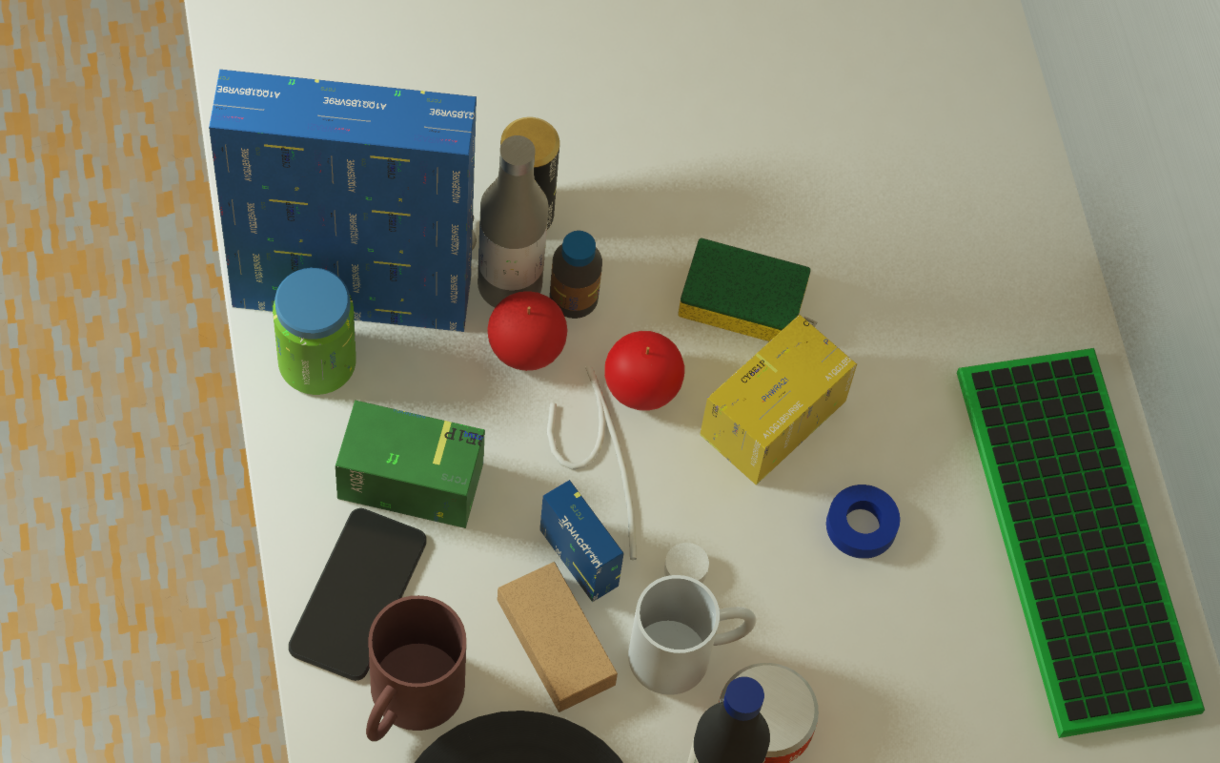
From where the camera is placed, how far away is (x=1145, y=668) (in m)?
2.387

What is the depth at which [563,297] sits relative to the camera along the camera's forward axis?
2498mm

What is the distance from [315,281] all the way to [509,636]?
351 millimetres

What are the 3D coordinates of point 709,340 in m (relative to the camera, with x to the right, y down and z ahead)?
(0.091, -0.037, 2.527)

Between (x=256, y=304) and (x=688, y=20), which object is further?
(x=688, y=20)

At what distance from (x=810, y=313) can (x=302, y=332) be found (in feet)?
1.586

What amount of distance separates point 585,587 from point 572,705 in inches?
4.20

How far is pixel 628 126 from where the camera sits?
103.44 inches

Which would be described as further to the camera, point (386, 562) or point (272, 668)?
point (272, 668)

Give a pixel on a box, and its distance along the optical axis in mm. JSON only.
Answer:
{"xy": [557, 636], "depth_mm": 2354}

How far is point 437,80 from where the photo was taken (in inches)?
103.86

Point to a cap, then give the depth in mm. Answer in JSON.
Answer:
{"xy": [687, 562], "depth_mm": 2407}

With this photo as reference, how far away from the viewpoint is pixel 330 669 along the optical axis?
7.716 ft

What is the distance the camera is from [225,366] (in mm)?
3228

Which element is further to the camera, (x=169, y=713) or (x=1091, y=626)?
(x=169, y=713)

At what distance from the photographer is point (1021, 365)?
251.5 cm

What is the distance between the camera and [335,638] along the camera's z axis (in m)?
2.364

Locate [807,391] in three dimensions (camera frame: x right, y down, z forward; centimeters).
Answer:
(17.4, 0.9, 242.4)

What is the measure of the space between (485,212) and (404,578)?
32.7 centimetres
